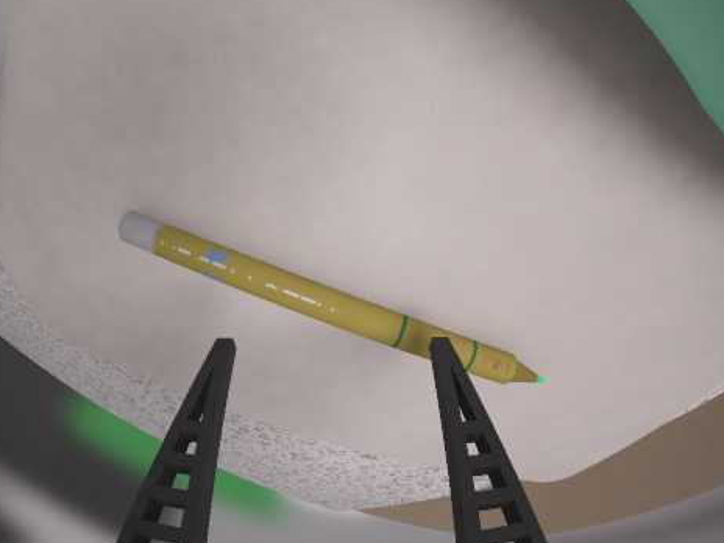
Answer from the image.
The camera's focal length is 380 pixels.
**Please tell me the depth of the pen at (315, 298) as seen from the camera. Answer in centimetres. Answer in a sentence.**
Along the camera's viewing axis, the pen at (315, 298) is 10.3 centimetres out.

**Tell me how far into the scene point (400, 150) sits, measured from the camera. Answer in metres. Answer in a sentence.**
The distance from the camera to point (400, 150) is 0.076 metres.

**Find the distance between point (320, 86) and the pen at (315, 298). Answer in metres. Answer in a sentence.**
Measured in 3D, the distance from point (320, 86) to the pen at (315, 298) is 0.056 metres.

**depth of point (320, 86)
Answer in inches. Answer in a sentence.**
The z-distance from the camera to point (320, 86) is 2.7 inches.

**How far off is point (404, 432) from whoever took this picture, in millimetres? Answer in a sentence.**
The z-distance from the camera to point (404, 432) is 176 millimetres.

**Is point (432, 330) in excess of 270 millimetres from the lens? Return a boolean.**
false

